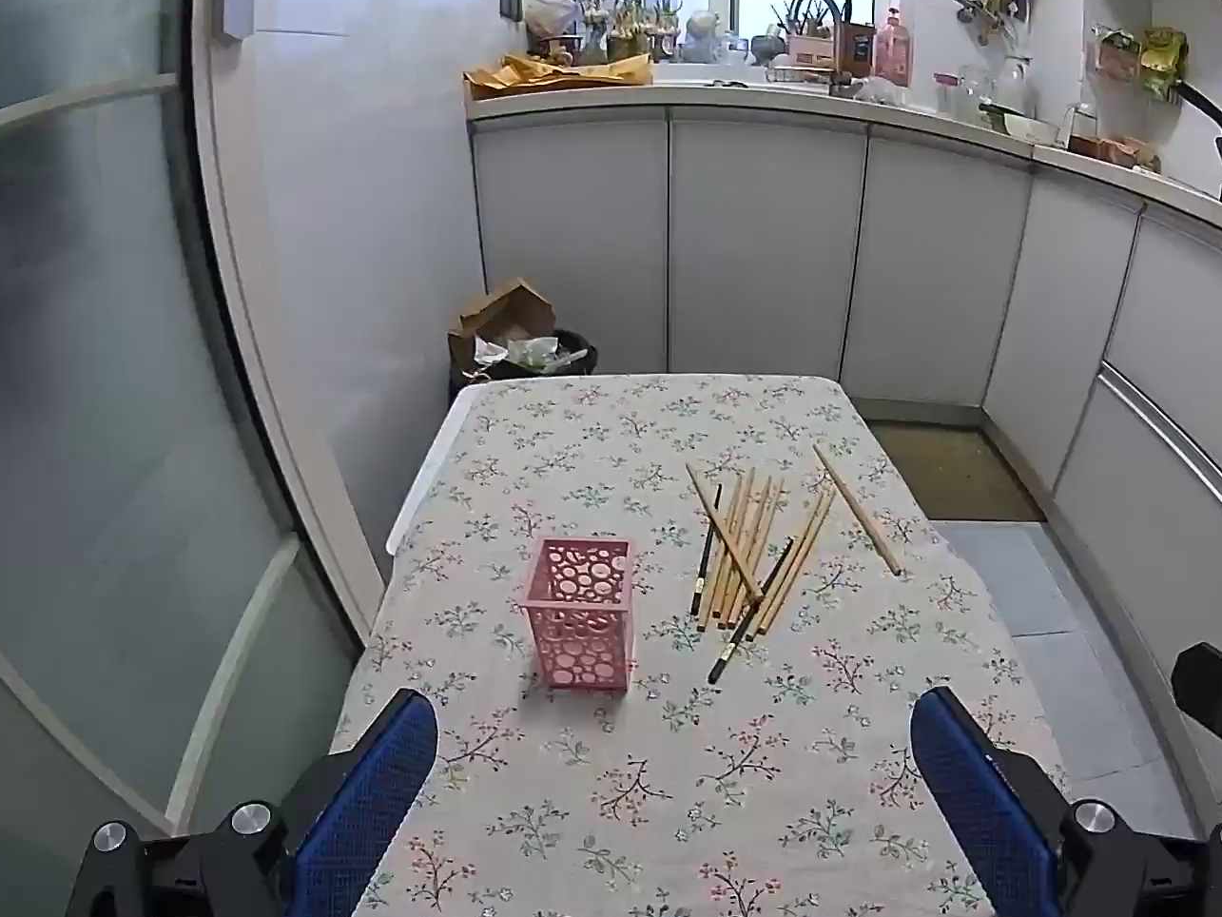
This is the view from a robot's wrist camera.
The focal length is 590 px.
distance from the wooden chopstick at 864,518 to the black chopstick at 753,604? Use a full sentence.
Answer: A string stretched from the wooden chopstick at 864,518 to the black chopstick at 753,604 would measure 19.0 cm.
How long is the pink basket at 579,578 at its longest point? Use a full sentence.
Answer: In the real world, the longest dimension of the pink basket at 579,578 is about 12.1 cm.
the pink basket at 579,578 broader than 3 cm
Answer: Yes
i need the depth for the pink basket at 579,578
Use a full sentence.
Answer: From the viewpoint of this photo, the pink basket at 579,578 is 47.4 cm away.
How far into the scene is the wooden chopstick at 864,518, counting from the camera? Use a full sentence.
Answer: The range from the camera to the wooden chopstick at 864,518 is 63.4 cm.
